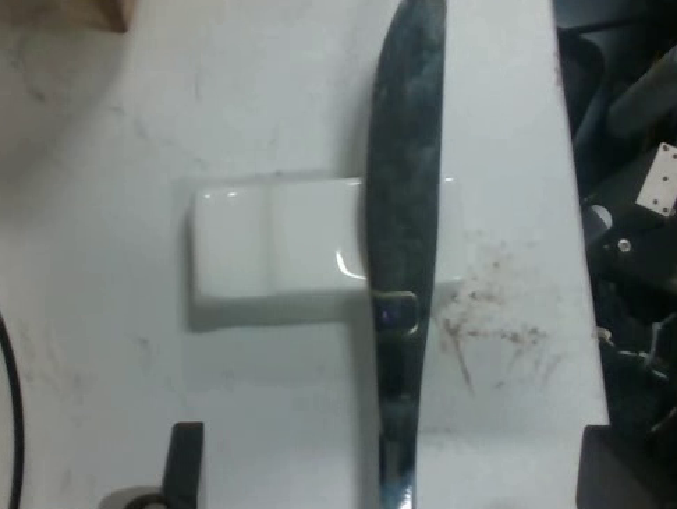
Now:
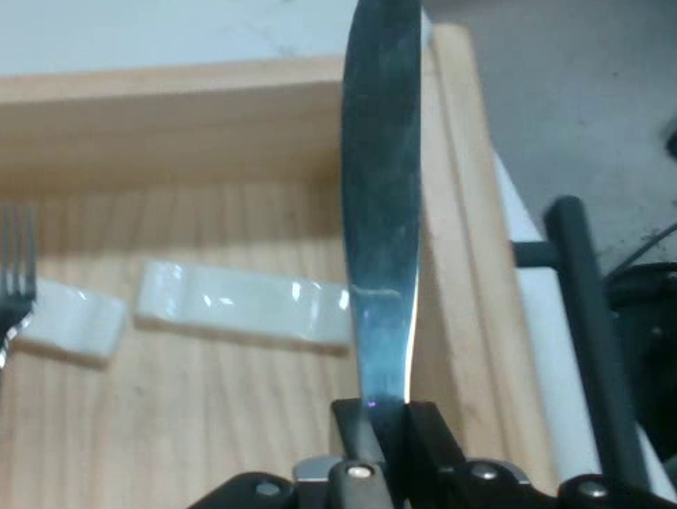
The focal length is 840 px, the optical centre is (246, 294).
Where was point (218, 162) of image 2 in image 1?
out of view
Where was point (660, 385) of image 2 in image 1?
out of view
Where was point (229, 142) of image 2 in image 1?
out of view
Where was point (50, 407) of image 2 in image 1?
out of view
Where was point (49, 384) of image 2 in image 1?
out of view
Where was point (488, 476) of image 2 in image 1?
on the gripper
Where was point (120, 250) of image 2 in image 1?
out of view
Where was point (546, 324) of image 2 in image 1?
out of view
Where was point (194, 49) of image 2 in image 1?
out of view
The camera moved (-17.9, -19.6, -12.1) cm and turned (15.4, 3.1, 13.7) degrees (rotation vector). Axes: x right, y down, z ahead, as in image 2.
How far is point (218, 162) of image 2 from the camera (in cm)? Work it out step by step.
Match in image 1: out of view, so can't triangulate
Estimated depth: about 46.1 cm
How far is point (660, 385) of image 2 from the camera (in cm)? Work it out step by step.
Match in image 1: out of view, so can't triangulate
Estimated depth: about 84.0 cm
